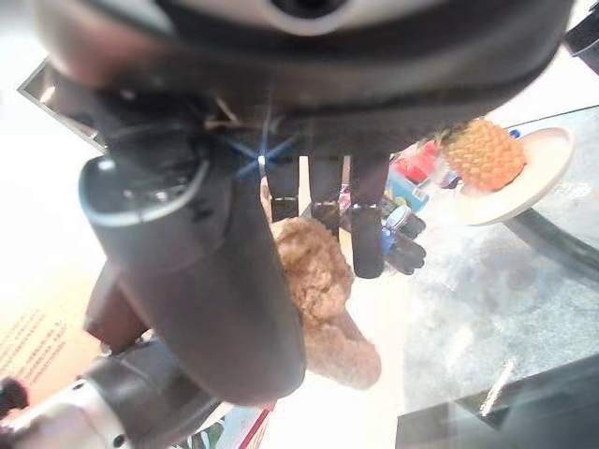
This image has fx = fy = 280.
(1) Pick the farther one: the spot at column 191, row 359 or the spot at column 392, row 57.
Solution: the spot at column 191, row 359
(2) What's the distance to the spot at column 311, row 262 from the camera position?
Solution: 4.0 inches
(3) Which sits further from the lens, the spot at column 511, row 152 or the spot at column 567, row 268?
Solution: the spot at column 511, row 152
